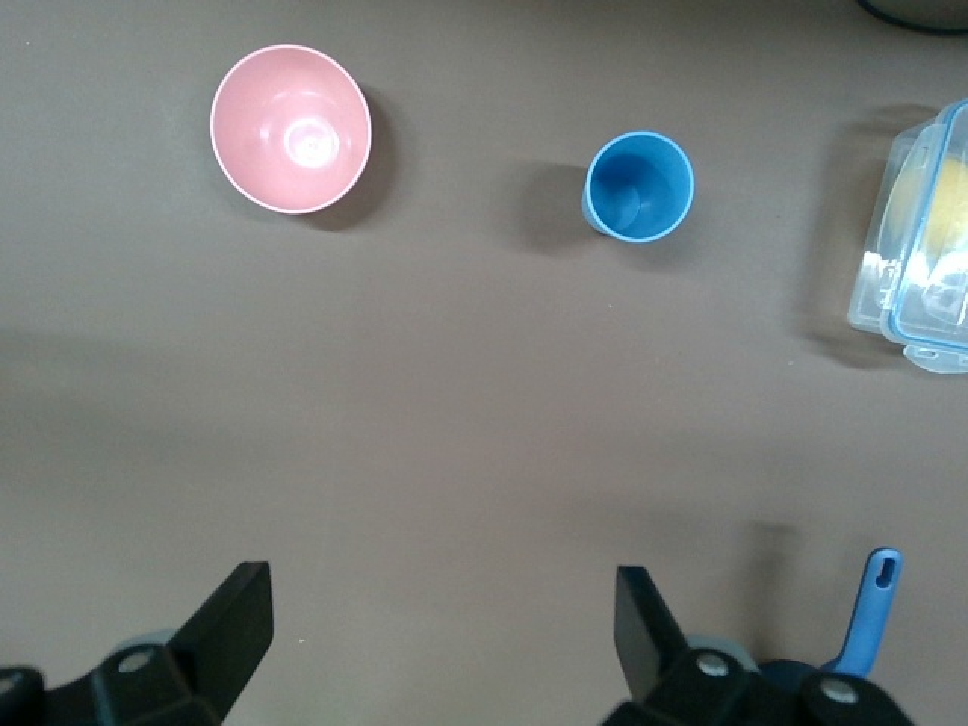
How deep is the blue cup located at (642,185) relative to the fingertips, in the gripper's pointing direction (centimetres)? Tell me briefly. I'd say 38.2 cm.
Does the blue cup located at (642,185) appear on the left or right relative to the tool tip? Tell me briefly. Right, I think.
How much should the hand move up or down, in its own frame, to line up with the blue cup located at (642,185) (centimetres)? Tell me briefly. That's 17.8 cm up, gripper frame.
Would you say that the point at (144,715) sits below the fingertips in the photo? Yes.
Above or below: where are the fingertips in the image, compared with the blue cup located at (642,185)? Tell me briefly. The fingertips appear below the blue cup located at (642,185) in the image.
